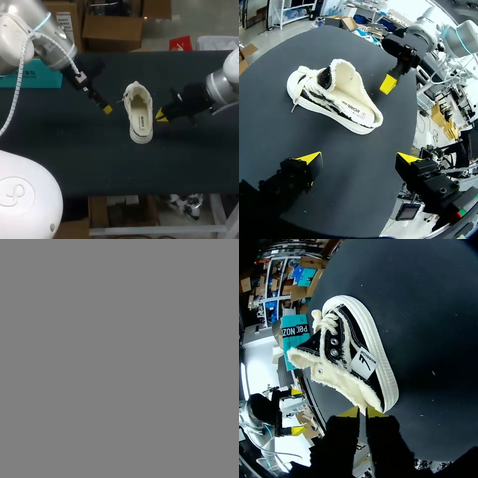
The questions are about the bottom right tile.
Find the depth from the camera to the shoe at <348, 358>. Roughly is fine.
approx. 14 cm
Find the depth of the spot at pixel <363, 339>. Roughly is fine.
approx. 16 cm
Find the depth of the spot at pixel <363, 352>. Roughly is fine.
approx. 15 cm
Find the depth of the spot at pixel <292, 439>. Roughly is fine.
approx. 174 cm
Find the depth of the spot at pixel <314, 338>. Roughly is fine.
approx. 14 cm
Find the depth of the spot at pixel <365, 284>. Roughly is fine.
approx. 17 cm
